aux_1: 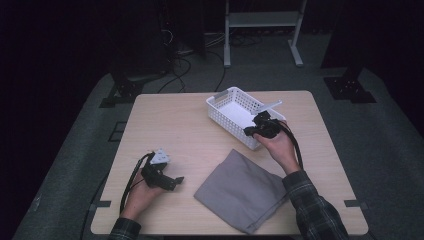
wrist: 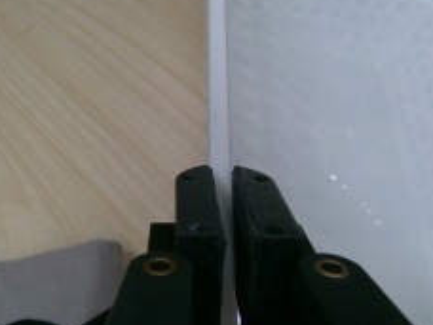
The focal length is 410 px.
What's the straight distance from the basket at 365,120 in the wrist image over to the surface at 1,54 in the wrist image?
22.6 centimetres
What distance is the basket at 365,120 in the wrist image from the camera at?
23.3 centimetres
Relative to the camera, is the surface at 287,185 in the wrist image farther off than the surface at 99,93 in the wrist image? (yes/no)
no
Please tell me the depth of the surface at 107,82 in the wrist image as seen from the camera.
24.7 centimetres
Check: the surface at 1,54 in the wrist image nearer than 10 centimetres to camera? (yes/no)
no
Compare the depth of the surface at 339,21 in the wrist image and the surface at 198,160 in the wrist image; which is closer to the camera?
the surface at 198,160 in the wrist image
